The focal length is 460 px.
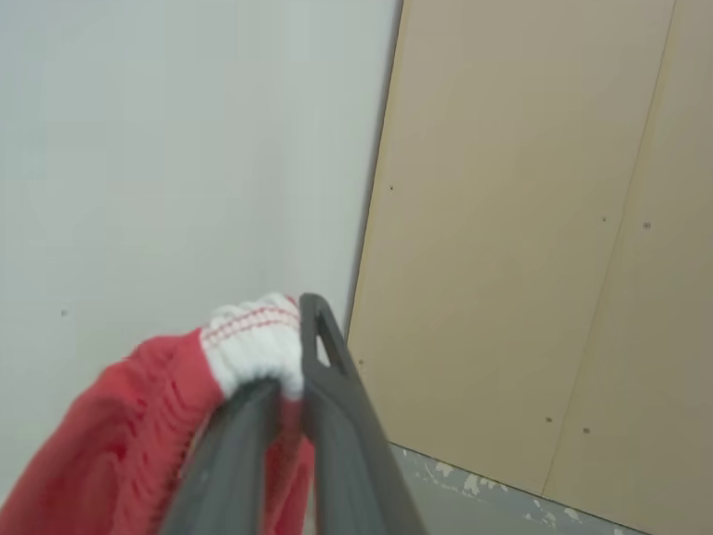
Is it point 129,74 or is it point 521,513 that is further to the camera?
point 521,513

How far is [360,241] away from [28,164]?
0.956 metres

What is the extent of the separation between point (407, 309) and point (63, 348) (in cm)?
86.3

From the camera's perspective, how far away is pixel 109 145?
0.513 meters

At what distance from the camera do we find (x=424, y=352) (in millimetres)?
1211

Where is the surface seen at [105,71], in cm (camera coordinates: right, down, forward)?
(-28.8, -22.9, 49.2)

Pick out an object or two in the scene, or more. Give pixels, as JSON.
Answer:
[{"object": "garment", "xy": [109, 492]}, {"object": "tan board", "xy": [610, 218]}]

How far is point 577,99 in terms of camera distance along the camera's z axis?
96.3 centimetres

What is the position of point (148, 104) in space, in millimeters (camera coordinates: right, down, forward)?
(-266, -211, 556)

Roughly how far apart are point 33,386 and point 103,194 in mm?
245

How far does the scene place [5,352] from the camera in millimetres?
430

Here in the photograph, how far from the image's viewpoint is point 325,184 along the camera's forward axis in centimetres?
104.0

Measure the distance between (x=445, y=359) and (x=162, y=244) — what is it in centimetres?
81.7

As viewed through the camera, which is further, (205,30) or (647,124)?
(647,124)

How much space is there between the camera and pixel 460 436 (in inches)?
47.59

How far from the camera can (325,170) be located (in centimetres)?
102.2

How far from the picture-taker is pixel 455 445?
121.7 centimetres
